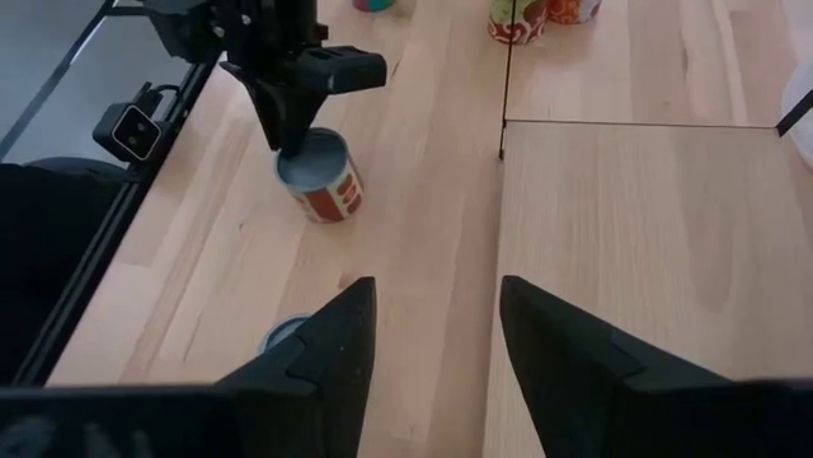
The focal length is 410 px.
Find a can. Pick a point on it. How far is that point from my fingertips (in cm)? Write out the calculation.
Where the fingertips would meet: pixel (444, 299), depth ≈ 10.9 cm
Can: pixel (318, 173), depth ≈ 32.1 cm
Ahead = object depth − fingertip depth = 32.1 − 10.9 = 21.2 cm
Right of the fingertips ≈ -7.8 cm
Down from the fingertips ≈ -6.1 cm
Distance = √(ahead² + right² + down²) = √(21.2² + (-7.8)² + (-6.1)²) = 23.4 cm
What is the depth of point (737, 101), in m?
0.363
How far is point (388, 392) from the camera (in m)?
0.295
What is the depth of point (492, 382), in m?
0.239
